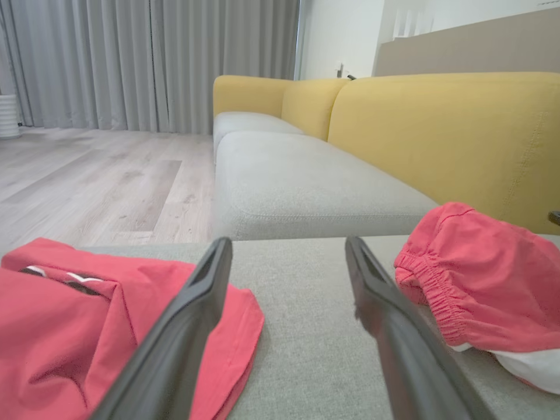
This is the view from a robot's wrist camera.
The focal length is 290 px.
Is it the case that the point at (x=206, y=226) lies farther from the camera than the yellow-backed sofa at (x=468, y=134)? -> yes
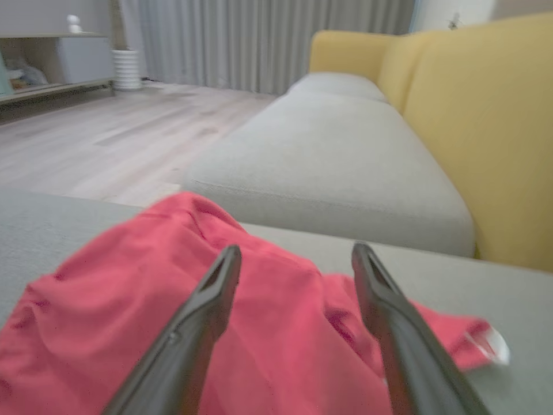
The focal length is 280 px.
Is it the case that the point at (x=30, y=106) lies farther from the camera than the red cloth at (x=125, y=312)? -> yes
